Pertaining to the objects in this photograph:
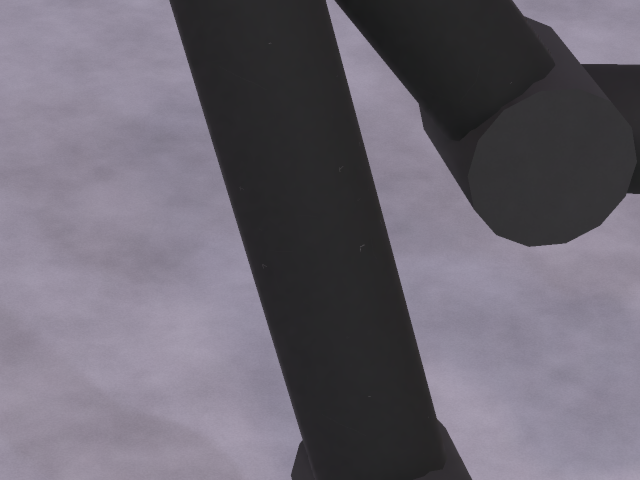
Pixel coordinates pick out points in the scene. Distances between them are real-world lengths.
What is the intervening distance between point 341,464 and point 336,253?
7.3 centimetres

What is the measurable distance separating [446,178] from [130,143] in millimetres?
160

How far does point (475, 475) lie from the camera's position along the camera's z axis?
947 millimetres

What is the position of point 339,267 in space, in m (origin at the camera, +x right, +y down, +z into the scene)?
(0.005, 0.008, 0.665)

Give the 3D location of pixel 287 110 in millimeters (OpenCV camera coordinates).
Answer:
(-9, -35, 639)

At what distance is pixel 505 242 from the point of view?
1122 millimetres

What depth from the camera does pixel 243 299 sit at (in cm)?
106.6

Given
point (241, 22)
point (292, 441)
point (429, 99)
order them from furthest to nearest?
point (292, 441), point (429, 99), point (241, 22)

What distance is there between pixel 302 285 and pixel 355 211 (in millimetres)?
26

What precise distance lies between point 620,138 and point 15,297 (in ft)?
1.380

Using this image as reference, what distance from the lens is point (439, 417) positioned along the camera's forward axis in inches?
38.74

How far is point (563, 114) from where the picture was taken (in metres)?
0.702

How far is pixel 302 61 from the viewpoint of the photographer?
0.635m

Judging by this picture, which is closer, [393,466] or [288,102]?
[288,102]

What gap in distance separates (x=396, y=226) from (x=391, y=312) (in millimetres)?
451

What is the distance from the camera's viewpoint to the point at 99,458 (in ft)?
3.115

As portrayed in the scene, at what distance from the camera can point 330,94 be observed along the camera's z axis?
0.645 meters

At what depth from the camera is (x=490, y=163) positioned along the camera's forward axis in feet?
2.310

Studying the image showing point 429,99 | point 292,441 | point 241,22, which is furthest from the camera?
point 292,441

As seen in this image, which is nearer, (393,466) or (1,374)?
(393,466)

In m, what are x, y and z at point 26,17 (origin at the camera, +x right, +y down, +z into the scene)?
(-0.165, -0.125, 1.344)

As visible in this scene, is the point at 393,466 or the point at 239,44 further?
the point at 393,466

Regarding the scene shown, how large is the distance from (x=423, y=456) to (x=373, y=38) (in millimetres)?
125
